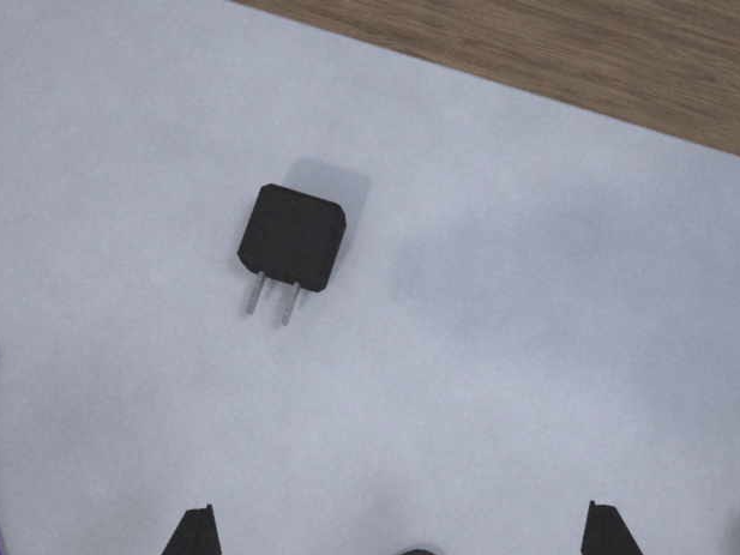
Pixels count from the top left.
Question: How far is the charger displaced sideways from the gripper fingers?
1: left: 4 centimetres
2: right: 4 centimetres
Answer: 1: left: 4 centimetres

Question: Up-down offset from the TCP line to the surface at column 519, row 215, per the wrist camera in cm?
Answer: Up: 1 centimetre.

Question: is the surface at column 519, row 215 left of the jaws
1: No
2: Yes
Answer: 1: No

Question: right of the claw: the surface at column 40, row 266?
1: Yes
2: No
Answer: 2: No

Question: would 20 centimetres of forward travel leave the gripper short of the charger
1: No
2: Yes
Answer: 1: No

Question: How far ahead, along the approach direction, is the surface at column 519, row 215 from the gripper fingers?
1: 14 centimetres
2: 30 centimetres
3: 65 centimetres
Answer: 1: 14 centimetres

